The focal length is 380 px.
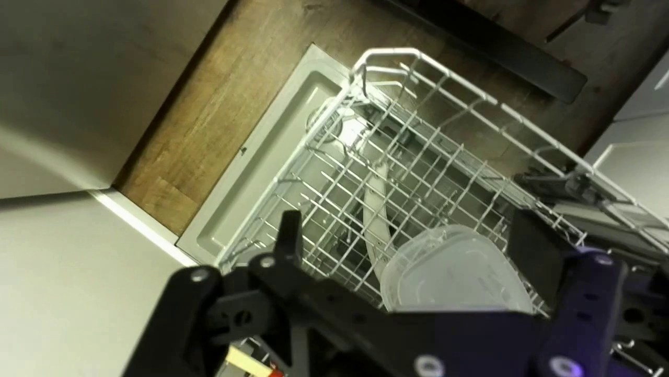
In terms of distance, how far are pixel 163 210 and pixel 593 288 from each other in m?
1.19

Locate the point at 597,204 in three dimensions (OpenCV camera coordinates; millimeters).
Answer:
(275, 16, 405)

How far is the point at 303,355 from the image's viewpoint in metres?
0.10

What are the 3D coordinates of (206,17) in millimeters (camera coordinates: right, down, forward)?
(-330, -433, 968)

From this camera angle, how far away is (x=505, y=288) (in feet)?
1.48

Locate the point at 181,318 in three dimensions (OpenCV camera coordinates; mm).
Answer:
(-37, 31, 90)

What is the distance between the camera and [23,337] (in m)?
0.55

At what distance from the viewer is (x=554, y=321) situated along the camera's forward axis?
8.0 cm

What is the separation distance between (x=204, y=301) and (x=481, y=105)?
3.413 ft

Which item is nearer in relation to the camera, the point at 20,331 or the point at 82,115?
the point at 20,331

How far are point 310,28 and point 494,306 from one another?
0.88 meters

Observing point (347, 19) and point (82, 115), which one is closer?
point (82, 115)

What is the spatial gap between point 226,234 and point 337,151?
340 mm

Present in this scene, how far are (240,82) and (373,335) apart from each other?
109.8cm

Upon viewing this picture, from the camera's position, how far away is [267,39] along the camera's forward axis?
1.07 m

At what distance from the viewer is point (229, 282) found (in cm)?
11.5

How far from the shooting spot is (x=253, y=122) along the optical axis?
1.09 metres

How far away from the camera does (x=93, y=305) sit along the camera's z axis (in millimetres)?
691

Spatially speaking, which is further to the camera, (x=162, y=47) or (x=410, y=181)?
(x=162, y=47)

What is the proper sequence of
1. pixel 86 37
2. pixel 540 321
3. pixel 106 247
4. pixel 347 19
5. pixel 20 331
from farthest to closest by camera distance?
pixel 347 19 → pixel 106 247 → pixel 86 37 → pixel 20 331 → pixel 540 321

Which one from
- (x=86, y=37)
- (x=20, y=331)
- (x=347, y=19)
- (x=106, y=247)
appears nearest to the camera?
(x=20, y=331)

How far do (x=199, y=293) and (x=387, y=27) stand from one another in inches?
41.82

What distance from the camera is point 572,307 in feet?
0.29
